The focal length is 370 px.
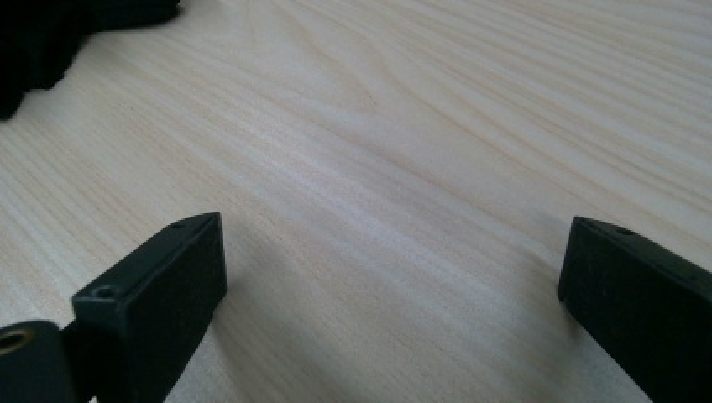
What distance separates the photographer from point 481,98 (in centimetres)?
13.0

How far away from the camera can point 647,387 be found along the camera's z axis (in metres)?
0.064

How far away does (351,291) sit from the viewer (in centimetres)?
9.8

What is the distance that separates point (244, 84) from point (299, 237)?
0.064m

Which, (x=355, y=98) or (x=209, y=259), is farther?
(x=355, y=98)

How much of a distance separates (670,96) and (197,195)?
0.168 meters

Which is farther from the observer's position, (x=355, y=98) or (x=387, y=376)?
(x=355, y=98)

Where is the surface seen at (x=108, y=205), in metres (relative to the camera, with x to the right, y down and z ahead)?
(-0.075, 0.001, 0.110)

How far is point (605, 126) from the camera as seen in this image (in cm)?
12.5

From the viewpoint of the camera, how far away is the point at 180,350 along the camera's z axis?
0.217ft

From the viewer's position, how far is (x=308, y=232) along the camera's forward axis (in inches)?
4.18

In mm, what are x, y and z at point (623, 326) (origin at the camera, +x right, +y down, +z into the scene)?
(50, 23, 67)

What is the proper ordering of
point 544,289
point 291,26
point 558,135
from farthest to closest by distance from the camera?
point 291,26 > point 558,135 > point 544,289

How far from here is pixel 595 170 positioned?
0.117 m

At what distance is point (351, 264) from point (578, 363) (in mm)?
62

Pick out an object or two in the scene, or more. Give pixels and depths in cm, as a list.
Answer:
- glove (51, 32): 13.3 cm

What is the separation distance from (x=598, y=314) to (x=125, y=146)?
0.458 feet

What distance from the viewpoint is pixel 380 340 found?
0.304ft
